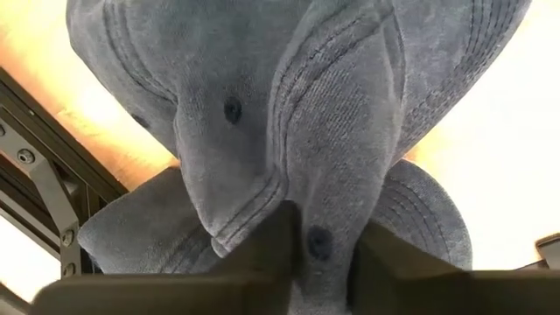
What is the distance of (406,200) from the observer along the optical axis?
15.4cm

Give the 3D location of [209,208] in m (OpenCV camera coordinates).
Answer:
(-0.028, 0.018, 0.108)

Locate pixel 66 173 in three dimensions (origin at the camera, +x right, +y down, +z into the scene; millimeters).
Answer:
(-139, 8, 181)

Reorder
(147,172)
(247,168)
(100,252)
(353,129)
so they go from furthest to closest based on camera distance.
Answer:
1. (147,172)
2. (100,252)
3. (247,168)
4. (353,129)

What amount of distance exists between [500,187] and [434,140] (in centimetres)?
6.2

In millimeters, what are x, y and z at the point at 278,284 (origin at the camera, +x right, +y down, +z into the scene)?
(-1, 27, 62)

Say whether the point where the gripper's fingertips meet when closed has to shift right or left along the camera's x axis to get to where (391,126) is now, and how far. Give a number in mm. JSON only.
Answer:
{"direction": "right", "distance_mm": 24}

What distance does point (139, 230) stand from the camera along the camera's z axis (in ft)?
0.480

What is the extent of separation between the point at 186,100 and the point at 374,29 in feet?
0.255

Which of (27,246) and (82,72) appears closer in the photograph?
(82,72)

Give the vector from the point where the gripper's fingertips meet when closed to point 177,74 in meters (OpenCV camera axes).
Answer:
(-0.056, -0.056, 0.014)

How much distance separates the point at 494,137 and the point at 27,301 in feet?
1.362

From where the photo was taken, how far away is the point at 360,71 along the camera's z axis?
3.31 inches

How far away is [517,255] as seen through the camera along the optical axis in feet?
0.711

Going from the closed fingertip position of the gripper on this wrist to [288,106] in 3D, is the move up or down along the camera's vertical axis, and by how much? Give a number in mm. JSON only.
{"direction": "up", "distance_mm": 36}

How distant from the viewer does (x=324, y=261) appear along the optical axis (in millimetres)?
80

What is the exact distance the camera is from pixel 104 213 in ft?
0.503

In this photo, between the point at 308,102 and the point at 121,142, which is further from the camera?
the point at 121,142

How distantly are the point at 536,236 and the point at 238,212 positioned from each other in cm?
23.3

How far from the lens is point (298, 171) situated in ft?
0.293

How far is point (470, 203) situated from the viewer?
7.86 inches

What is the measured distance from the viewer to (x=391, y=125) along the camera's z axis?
88 mm

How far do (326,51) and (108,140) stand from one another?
17.1cm

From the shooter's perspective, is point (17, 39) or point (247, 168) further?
point (17, 39)

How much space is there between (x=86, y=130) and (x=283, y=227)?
0.175 m

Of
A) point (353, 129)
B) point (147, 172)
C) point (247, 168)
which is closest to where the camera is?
point (353, 129)

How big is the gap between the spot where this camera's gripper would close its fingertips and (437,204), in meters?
0.090
